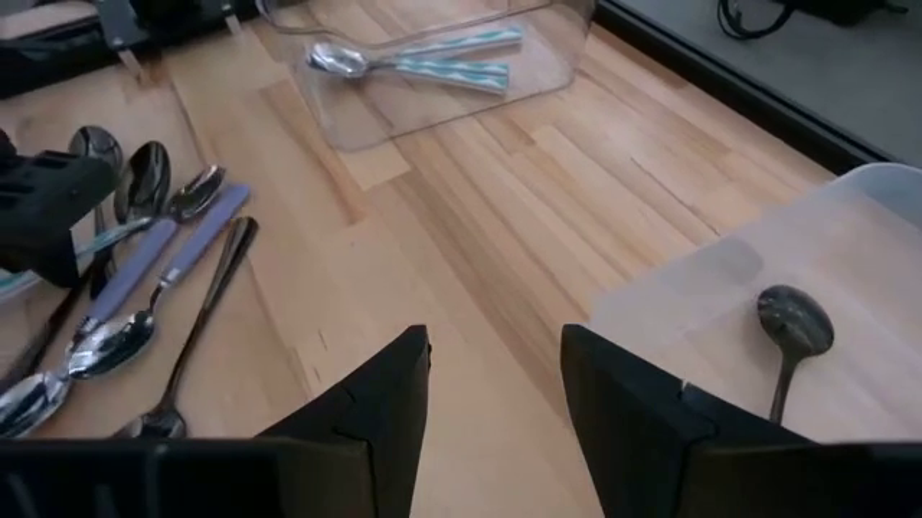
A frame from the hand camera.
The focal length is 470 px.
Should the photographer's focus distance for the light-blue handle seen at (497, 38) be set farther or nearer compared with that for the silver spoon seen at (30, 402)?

farther

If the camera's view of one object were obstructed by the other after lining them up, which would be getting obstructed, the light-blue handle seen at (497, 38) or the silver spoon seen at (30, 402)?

the light-blue handle

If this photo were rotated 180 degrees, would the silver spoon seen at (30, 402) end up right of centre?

yes

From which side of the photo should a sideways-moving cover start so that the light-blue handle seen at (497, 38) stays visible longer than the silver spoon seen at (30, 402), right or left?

left

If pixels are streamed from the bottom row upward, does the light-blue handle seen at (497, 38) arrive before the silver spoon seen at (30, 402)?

no

